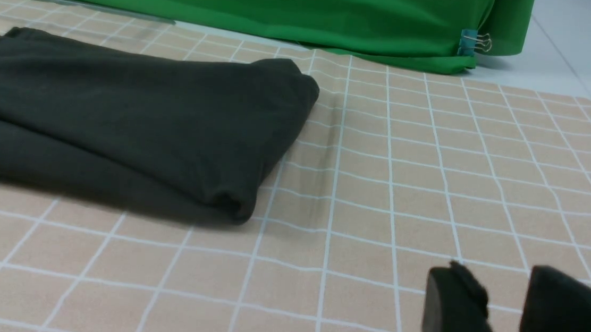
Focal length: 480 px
Which is closest to the camera between the spot at pixel x=497, y=158 and the spot at pixel x=414, y=10?
the spot at pixel x=497, y=158
How far is the spot at pixel x=356, y=278 from me, looking through this camera, in centimeters?
31.3 centimetres
From the camera, how far is the spot at pixel x=533, y=117, in centimeters?
54.7 centimetres
What depth does the camera see the spot at pixel x=298, y=152 at, in centimeters?
43.1 centimetres
I need to know: is the spot at pixel x=211, y=288 over 52 centimetres from the camera?
no
